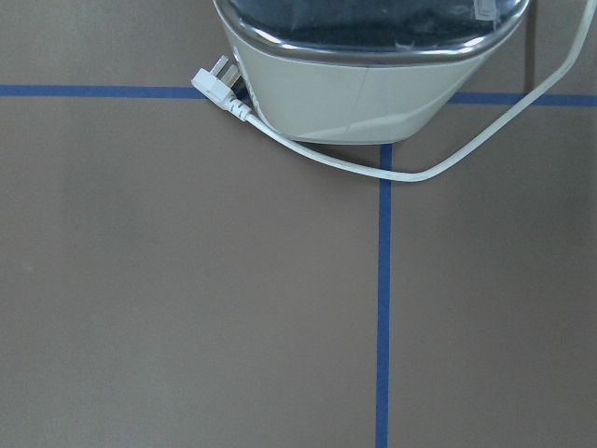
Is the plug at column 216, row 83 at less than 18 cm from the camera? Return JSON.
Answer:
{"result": false}
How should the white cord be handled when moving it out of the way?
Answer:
It should be lifted gently without being pulled taut or sharply bent.
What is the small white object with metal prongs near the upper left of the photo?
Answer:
It is an electrical power plug.
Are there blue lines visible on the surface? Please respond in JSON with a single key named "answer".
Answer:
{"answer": "yes"}
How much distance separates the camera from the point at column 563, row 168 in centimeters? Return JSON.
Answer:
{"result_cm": 36.8}
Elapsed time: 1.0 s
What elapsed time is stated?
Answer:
1.0 s
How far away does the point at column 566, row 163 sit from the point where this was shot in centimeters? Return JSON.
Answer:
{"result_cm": 36.8}
